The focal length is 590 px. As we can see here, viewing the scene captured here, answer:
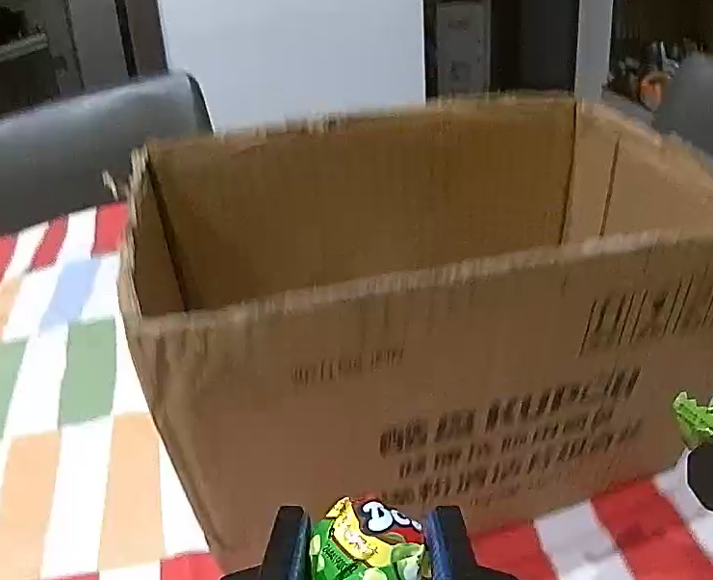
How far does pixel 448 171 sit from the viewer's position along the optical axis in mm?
298

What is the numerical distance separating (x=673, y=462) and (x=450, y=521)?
0.215 metres

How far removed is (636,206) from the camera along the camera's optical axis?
10.65 inches

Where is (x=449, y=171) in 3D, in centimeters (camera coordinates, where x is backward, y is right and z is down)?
(-29.9, 4.7, -6.1)

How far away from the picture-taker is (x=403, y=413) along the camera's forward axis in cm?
17.9

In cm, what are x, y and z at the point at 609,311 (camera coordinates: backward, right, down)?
(-17.7, 8.1, 0.5)

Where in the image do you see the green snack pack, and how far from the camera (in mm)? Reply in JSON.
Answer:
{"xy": [369, 567], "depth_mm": 97}

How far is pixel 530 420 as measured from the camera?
0.199 metres

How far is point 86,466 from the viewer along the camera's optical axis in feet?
0.963

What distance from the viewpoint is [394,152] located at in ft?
0.935

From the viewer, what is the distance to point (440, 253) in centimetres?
32.5

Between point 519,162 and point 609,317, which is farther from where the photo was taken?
point 519,162

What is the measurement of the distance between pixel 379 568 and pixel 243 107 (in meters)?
1.323

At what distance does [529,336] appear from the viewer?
0.174 m

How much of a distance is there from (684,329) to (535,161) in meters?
0.142

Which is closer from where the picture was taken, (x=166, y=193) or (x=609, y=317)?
(x=609, y=317)

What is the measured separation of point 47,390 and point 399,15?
1.201 m

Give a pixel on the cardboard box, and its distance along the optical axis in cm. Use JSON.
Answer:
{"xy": [442, 317], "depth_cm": 16.1}

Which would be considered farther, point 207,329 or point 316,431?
point 316,431
